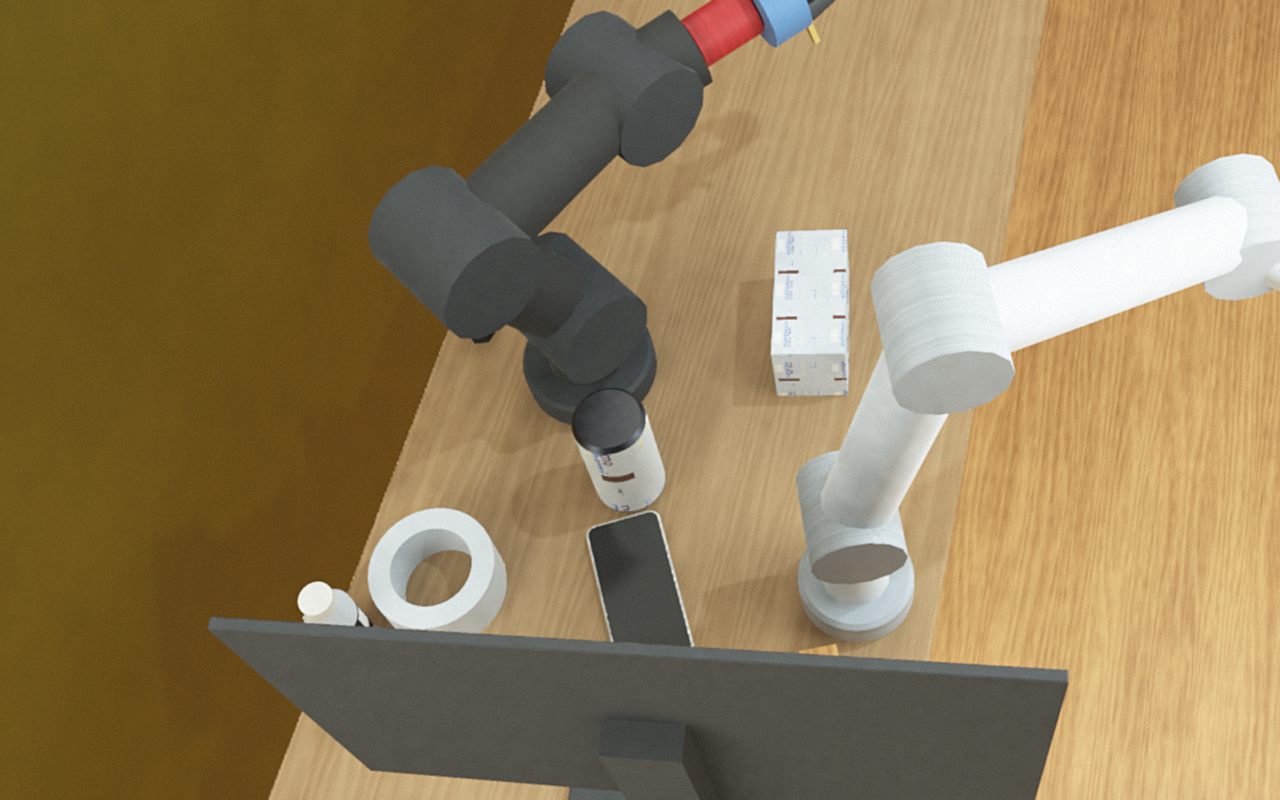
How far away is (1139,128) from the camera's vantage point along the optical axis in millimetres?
2587

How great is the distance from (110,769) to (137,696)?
81 mm

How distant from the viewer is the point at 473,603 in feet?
4.122

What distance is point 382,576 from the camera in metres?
1.284

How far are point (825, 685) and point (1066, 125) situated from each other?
2.015 metres

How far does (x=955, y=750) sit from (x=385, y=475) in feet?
4.421

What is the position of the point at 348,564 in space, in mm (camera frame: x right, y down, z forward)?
(-417, 235, 2053)

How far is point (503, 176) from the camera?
1.157 meters

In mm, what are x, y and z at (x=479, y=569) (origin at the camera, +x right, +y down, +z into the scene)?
(-142, 150, 1272)

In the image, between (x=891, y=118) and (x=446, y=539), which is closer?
(x=446, y=539)

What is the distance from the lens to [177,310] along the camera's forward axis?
5.118ft

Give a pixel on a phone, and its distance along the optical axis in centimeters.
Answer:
(638, 581), 128.5 centimeters

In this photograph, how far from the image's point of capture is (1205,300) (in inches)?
94.11

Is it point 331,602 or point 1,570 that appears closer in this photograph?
point 331,602

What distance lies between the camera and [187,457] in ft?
5.317

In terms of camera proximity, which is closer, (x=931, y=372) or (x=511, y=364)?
(x=931, y=372)

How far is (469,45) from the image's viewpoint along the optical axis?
218.5cm

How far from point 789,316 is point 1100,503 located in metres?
1.116
